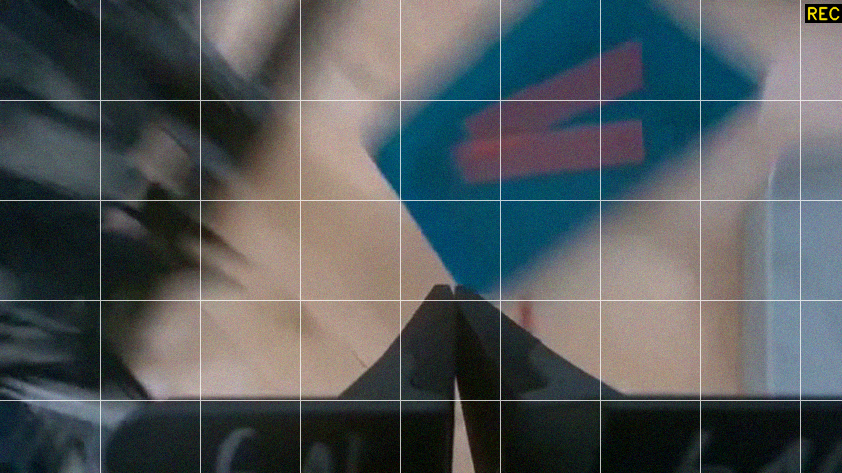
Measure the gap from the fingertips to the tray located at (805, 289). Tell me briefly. approx 13.1 inches
